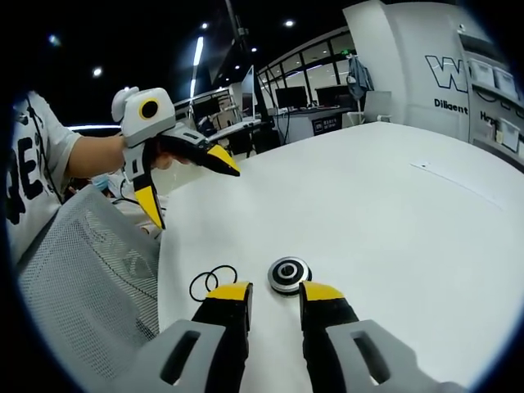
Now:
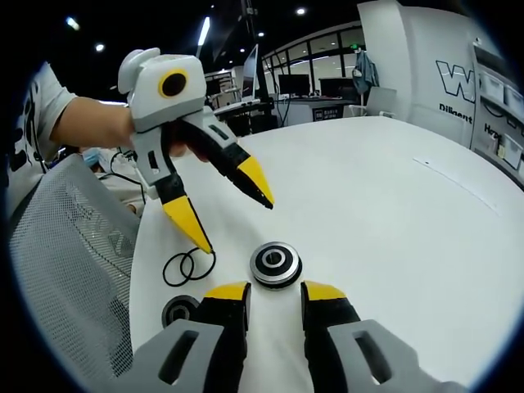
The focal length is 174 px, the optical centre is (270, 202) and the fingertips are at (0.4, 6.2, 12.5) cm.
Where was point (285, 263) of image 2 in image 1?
[297, 274]
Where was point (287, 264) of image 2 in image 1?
[299, 274]
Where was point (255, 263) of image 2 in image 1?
[272, 275]
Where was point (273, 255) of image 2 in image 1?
[286, 268]
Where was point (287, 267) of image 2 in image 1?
[299, 277]
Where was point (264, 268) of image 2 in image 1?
[280, 279]
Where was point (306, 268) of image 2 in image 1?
[314, 277]
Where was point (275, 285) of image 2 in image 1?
[289, 293]
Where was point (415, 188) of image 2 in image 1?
[412, 193]
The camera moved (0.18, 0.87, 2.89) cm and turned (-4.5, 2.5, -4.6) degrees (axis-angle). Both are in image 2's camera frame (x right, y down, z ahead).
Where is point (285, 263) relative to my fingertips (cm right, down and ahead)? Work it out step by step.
Same point in image 1: (297, 274)
Lens distortion: small
With the camera's turn undone = (297, 274) rotated by (4.5, -2.5, 4.6) degrees = (284, 260)
Parallax in y = 260 - 263 = -3 px, too small to triangulate
Estimated depth: about 13.4 cm
Right of the camera: about 1.2 cm
Down from the camera: about 4.9 cm
From the fingertips = (right, down, depth) - fingertips = (1.2, 4.9, 13.4) - (0.4, 6.2, 12.5) = (0.8, -1.3, 0.9) cm
If I closed now, would that point be between the fingertips? maybe
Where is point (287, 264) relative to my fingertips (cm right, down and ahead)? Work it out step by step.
Same point in image 1: (299, 274)
Lens distortion: small
With the camera's turn undone = (299, 274) rotated by (4.5, -2.5, 4.6) degrees = (285, 260)
Parallax in y = 260 - 264 = -4 px, too small to triangulate
Estimated depth: about 13.4 cm
Right of the camera: about 1.4 cm
Down from the camera: about 5.0 cm
From the fingertips = (right, down, depth) - fingertips = (1.4, 5.0, 13.4) - (0.4, 6.2, 12.5) = (1.0, -1.2, 0.9) cm
If I closed now, would that point be between the fingertips? maybe
